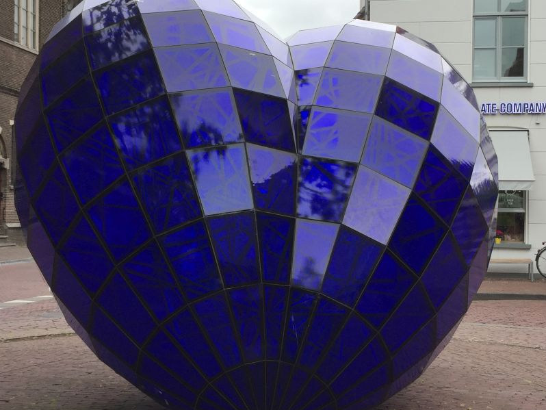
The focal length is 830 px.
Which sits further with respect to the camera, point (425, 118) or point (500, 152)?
point (500, 152)

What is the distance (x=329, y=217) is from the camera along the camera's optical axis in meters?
5.19

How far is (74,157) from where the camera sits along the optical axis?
5445mm

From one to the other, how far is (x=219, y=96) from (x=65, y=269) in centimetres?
159

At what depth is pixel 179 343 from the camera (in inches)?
204

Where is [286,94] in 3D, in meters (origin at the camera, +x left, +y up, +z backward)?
(-0.09, 0.73, -5.47)

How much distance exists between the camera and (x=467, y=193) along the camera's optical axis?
5776 millimetres

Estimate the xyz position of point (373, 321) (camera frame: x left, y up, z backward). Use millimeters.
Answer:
(-643, -746, -5297)

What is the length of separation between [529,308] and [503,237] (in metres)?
6.16

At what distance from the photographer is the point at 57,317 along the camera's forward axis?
13.4 m

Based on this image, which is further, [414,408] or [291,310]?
[414,408]

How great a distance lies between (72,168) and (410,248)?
228 centimetres

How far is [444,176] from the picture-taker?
18.5 feet

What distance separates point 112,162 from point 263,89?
108cm

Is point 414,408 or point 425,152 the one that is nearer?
point 425,152

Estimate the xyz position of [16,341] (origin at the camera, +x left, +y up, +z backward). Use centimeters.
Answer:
(334, -178, -1081)

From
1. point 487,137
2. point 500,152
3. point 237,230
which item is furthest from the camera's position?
point 500,152

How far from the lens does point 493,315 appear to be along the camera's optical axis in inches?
567

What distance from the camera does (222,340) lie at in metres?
5.07

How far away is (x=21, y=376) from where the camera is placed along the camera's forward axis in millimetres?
8239

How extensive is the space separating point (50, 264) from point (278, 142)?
185 centimetres

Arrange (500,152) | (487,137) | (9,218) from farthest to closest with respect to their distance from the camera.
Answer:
(9,218) → (500,152) → (487,137)

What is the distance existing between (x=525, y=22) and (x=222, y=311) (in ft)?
61.2
